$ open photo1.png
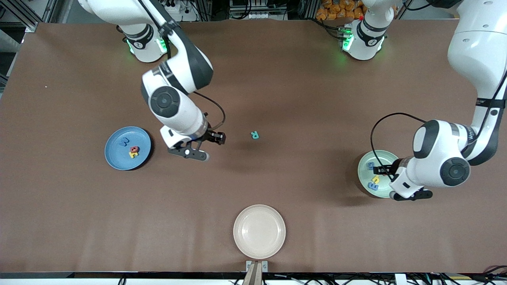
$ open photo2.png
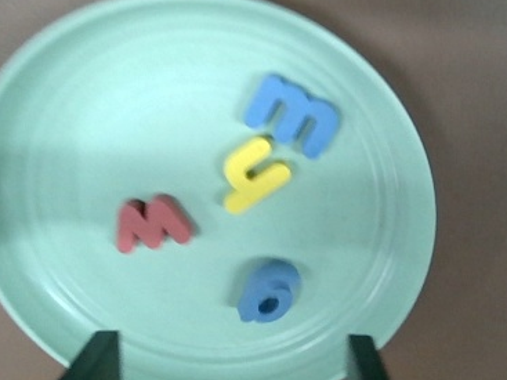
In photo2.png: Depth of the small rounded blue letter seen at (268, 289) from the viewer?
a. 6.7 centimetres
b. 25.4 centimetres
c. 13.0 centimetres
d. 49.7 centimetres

b.

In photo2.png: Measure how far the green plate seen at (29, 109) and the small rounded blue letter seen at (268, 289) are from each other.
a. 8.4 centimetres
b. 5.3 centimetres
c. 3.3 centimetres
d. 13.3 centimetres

d.

